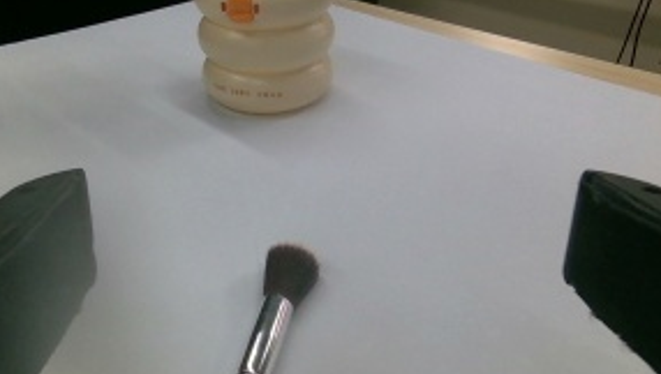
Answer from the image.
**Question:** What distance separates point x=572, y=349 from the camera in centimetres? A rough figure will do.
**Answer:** about 21 centimeters

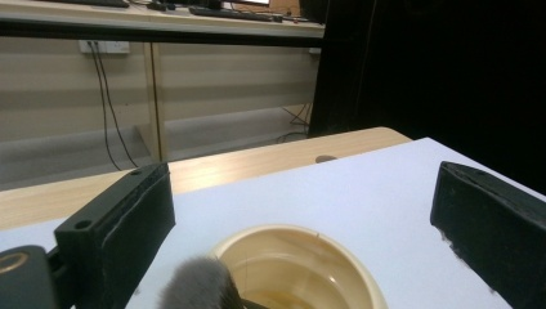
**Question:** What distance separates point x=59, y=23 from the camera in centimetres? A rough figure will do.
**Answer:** about 74 centimeters

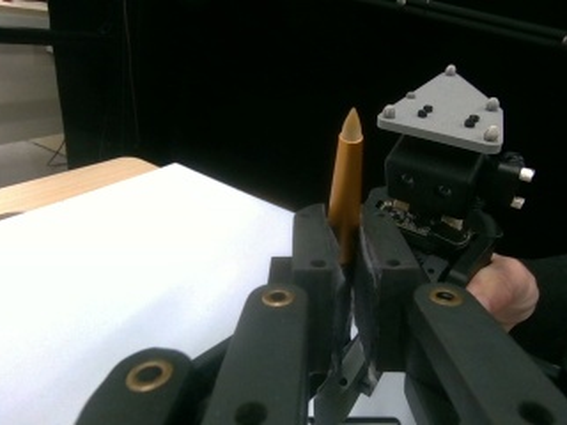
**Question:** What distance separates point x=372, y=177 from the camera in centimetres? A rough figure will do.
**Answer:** about 113 centimeters

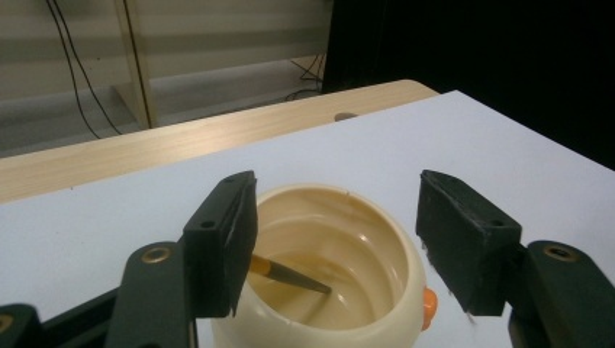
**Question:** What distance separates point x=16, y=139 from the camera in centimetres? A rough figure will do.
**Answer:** about 120 centimeters

